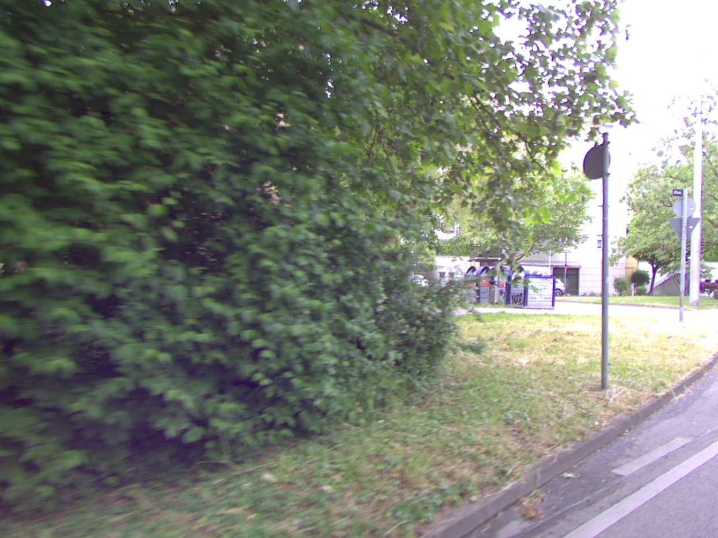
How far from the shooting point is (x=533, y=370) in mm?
7894

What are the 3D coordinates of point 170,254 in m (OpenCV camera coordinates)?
(-1.28, -0.10, 3.80)

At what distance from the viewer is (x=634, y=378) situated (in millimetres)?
7726

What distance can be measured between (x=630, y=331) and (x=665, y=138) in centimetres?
2387

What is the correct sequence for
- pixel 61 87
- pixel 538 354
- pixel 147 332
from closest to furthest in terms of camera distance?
pixel 61 87 → pixel 147 332 → pixel 538 354

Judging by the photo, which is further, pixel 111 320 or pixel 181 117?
pixel 181 117

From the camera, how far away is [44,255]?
292cm

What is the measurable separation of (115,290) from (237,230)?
1283 mm

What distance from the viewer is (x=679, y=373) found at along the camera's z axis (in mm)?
8355

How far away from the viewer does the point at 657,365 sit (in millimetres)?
8752

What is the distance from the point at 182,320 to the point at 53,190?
0.93m

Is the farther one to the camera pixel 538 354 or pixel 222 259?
pixel 538 354

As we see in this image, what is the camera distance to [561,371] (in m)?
7.97

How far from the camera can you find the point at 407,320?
6.49m

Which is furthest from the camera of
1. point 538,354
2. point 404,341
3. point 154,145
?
point 538,354

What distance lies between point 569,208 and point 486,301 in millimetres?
23186

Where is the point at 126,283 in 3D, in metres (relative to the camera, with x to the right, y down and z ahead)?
(-1.21, 0.07, 2.92)

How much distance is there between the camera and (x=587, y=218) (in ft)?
181

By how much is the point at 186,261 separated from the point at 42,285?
1262mm

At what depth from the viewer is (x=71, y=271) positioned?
8.97ft

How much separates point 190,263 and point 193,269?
0.04 meters

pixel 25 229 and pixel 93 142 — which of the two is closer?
pixel 25 229

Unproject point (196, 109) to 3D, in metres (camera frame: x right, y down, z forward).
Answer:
(-0.85, -0.80, 2.94)
